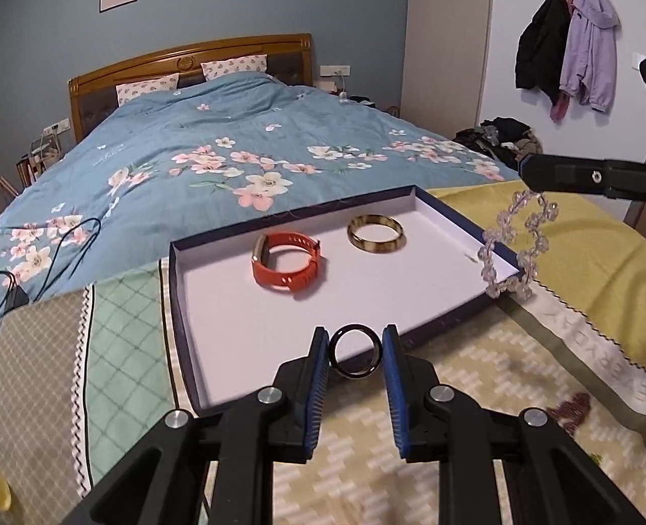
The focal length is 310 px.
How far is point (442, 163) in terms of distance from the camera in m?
0.787

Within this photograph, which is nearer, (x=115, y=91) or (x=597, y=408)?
(x=597, y=408)

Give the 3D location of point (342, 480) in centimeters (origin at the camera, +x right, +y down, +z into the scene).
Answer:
(0.8, 12.6, 14.8)

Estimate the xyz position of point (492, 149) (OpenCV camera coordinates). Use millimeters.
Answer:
(924, -629, 1457)

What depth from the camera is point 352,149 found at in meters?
0.900

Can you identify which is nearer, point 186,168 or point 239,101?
point 186,168

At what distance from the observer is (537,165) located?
0.120 metres

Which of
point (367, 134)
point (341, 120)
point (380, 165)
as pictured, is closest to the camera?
point (380, 165)

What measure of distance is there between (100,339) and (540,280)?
44.3 centimetres

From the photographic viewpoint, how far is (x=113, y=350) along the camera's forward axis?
216 millimetres

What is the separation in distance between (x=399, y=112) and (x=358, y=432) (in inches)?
113.98

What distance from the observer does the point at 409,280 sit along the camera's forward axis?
0.929ft

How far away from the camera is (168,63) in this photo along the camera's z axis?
1595 millimetres

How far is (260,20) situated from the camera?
67.34 inches

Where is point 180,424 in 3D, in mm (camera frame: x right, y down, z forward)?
(-38, 41, 66)

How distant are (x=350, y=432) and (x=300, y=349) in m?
0.075

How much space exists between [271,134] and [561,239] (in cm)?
94.7

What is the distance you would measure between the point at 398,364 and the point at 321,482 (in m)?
0.112

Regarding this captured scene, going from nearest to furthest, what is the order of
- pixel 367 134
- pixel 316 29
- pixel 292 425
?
1. pixel 292 425
2. pixel 367 134
3. pixel 316 29

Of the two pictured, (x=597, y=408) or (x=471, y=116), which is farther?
(x=471, y=116)

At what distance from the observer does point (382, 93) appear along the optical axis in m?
2.412

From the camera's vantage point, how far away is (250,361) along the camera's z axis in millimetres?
217

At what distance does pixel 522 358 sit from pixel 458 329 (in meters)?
0.061
